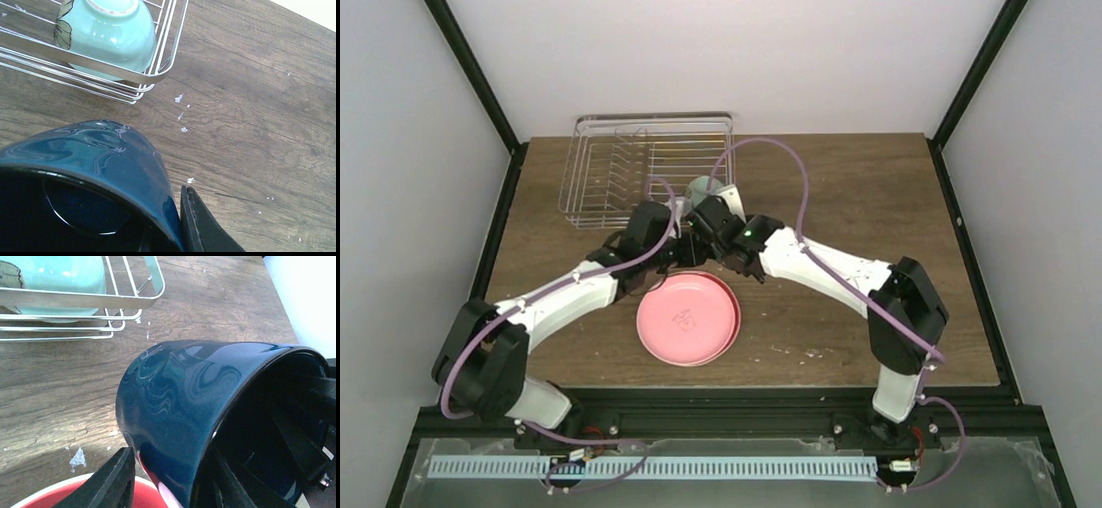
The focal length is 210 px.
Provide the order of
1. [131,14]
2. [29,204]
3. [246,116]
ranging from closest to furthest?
[29,204]
[131,14]
[246,116]

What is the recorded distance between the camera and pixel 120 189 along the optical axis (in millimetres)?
67

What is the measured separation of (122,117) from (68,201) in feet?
0.46

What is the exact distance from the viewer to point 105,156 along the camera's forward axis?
83 mm

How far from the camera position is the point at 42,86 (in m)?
0.24

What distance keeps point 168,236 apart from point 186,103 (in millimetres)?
235

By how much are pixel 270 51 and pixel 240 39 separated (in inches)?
2.60

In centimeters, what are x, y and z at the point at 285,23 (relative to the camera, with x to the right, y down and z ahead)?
(24.0, -20.7, 41.1)

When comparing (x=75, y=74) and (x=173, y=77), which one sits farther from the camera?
(x=173, y=77)

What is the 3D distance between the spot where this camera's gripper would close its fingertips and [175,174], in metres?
0.16

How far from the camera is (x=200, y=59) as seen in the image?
32.0 centimetres

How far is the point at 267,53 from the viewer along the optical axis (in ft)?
1.21

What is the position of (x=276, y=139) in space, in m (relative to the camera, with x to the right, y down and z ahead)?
(0.172, 0.021, 0.318)

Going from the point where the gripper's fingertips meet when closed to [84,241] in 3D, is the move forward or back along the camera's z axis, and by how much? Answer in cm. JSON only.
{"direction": "forward", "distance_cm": 3.2}

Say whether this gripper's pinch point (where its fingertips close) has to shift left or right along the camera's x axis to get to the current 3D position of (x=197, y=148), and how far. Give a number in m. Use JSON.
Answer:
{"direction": "right", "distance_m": 0.039}

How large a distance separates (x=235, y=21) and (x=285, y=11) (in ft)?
0.47

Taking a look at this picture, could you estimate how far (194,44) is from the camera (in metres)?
0.33

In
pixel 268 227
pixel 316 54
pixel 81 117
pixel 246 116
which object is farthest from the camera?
pixel 316 54

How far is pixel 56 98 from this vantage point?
0.787 feet

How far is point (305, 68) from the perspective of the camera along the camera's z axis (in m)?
0.39

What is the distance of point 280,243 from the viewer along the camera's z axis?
10.62 inches

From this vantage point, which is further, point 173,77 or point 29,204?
point 173,77

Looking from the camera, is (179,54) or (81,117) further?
(179,54)

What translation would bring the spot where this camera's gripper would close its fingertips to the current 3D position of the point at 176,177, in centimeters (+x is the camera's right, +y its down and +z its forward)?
(1.0, 2.9, 16.0)

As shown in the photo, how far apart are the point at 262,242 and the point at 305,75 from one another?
30.7 centimetres

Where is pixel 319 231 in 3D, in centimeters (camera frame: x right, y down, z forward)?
(21.9, 15.2, 29.2)

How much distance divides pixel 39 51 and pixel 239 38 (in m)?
0.32
